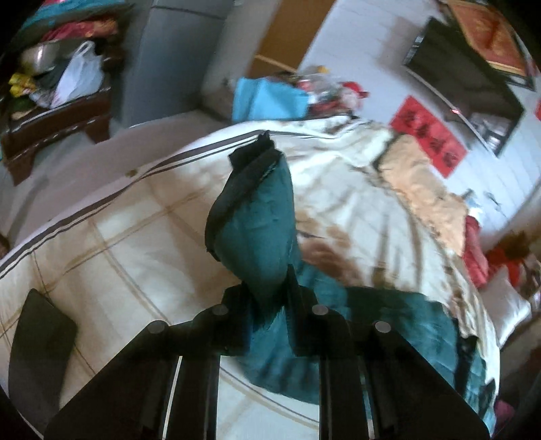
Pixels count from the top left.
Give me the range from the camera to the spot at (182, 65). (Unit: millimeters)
I'd estimate 892 mm.
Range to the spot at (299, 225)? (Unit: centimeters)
31.4 cm from the camera.
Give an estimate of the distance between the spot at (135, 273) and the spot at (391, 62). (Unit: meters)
The distance is about 1.388 m.
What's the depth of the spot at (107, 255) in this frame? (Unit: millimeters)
Its depth is about 165 mm.
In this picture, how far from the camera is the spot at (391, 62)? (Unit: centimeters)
75.7 cm, roughly.
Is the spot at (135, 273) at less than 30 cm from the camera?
Yep
